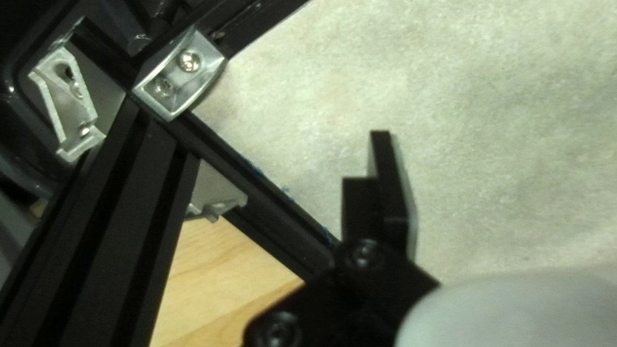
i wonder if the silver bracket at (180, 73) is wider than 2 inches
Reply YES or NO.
NO
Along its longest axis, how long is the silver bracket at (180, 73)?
around 1.3 inches
